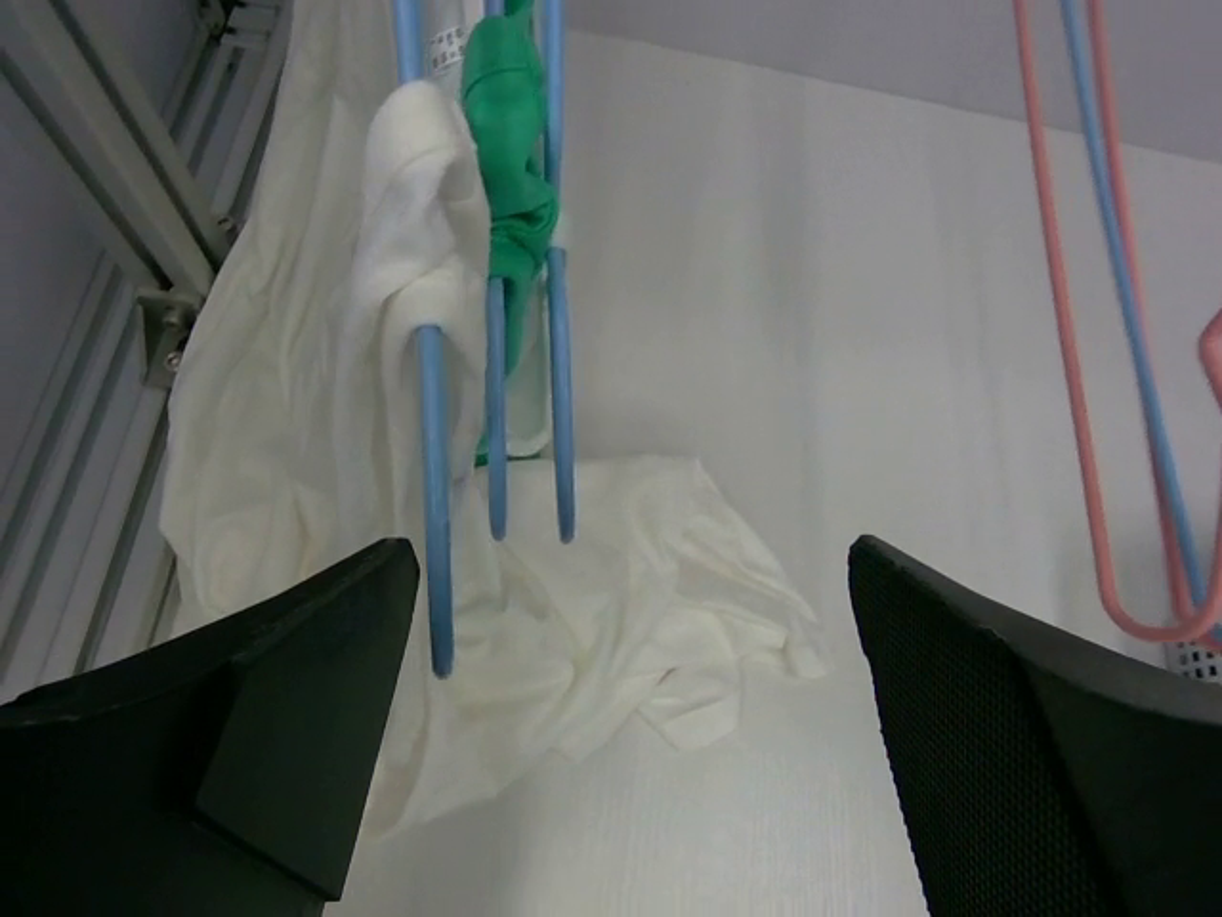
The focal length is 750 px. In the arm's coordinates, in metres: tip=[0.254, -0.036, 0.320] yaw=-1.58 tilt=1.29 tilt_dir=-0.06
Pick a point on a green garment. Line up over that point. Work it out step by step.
Green garment: at (503, 67)
Spot straight below the gripper: (544, 697)
Error right in the image ~ -0.031 m
Error up in the image ~ 0.083 m
Image right, in the arm's axes = (cos(yaw), sin(yaw)) = (cos(-1.58), sin(-1.58)) = (-0.009, -1.000)
Image up, in the arm's axes = (-sin(yaw), cos(yaw)) = (1.000, -0.009)
Move = error right * image right + error up * image up = -0.031 * (-0.009, -1.000) + 0.083 * (1.000, -0.009) = (0.083, 0.030) m
Target = tip + move = (0.254, -0.036) + (0.083, 0.030) = (0.337, -0.006) m
Distance to move = sqrt(0.083**2 + 0.030**2) = 0.088 m
Lined up before the move (within 0.02 m)? 0.088 >= 0.02, so no
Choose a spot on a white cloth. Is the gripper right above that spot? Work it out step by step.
White cloth: at (294, 440)
Spot straight below the gripper: (544, 697)
Error right in the image ~ -0.132 m
Error up in the image ~ 0.112 m
Image right, in the arm's axes = (cos(yaw), sin(yaw)) = (cos(-1.58), sin(-1.58)) = (-0.009, -1.000)
Image up, in the arm's axes = (-sin(yaw), cos(yaw)) = (1.000, -0.009)
Move = error right * image right + error up * image up = -0.132 * (-0.009, -1.000) + 0.112 * (1.000, -0.009) = (0.113, 0.131) m
Target = tip + move = (0.254, -0.036) + (0.113, 0.131) = (0.367, 0.095) m
Distance to move = sqrt(0.113**2 + 0.131**2) = 0.173 m
Lined up (within 0.02 m)? 0.173 >= 0.02, so no
